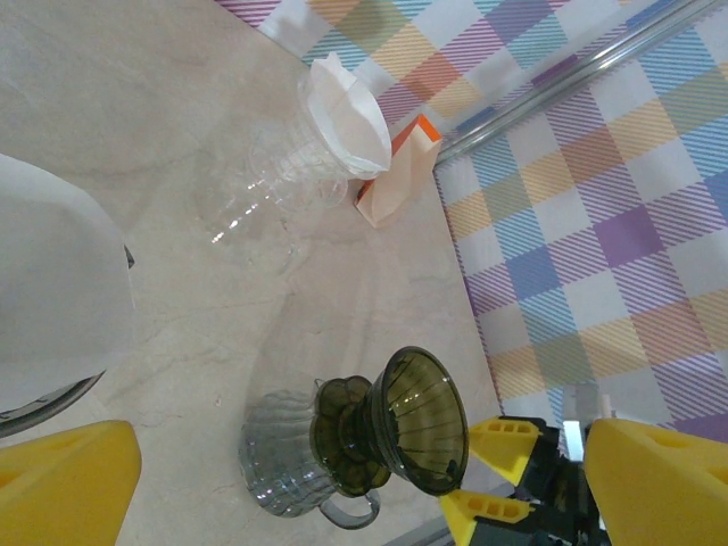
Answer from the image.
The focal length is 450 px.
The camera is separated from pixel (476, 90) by 0.883 metres.
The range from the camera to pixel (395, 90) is 0.838 metres.
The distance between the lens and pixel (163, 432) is 0.346 metres.
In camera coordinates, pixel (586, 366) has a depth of 0.786 metres.
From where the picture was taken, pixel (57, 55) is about 0.396 metres away.
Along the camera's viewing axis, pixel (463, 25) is 0.733 metres out.
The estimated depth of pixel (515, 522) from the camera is 0.282 metres.
